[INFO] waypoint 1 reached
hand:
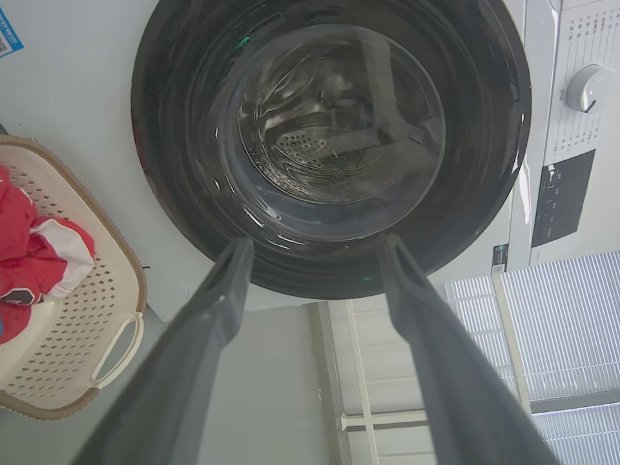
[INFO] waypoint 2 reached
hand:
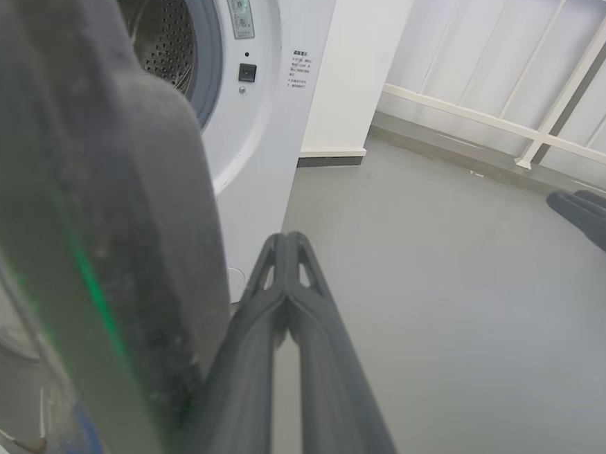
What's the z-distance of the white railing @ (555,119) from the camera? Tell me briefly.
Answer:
Looks like 136.7 centimeters.
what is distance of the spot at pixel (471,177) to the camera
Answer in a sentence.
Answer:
I'd estimate 157.1 centimeters.
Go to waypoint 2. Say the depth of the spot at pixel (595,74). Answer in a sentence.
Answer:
Its depth is about 123.9 centimeters.
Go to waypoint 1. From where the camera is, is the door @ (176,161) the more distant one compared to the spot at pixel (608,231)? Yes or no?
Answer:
no
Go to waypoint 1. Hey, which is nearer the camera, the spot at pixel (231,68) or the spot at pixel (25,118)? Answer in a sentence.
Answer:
The spot at pixel (231,68) is closer.
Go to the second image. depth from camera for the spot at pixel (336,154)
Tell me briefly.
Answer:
Close to 132.8 centimeters.
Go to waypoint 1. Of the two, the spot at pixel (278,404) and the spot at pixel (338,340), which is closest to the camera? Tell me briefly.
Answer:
Should be the spot at pixel (278,404).
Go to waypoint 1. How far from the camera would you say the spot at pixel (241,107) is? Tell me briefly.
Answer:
Close to 43.3 centimeters.
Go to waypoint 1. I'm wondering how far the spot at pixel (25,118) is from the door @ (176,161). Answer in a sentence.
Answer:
The distance is about 23.1 centimeters.
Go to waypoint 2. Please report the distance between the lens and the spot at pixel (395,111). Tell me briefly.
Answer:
Depth: 176.2 centimeters.
